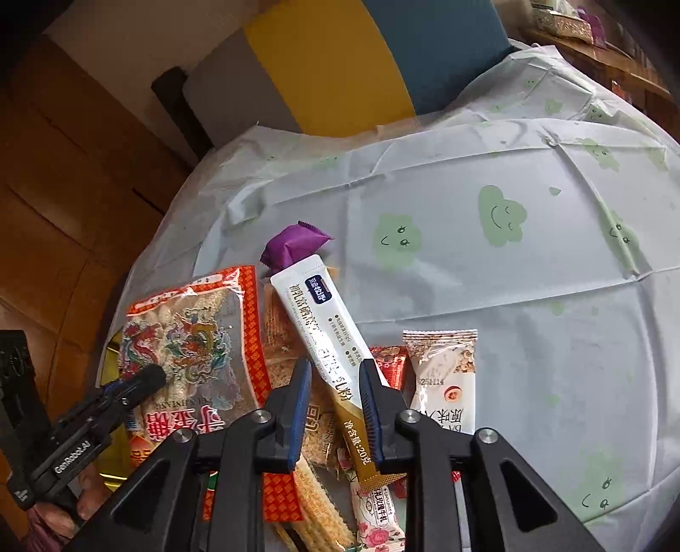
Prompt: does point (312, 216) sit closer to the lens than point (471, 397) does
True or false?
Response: False.

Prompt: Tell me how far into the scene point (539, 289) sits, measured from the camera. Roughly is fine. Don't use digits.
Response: One hundred forty-five millimetres.

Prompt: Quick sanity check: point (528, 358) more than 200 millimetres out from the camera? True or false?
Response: False.

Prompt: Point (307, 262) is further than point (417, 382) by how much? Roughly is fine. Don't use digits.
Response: Fifty-nine millimetres.

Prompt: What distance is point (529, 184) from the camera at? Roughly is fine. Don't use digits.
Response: One hundred seventy-seven millimetres.

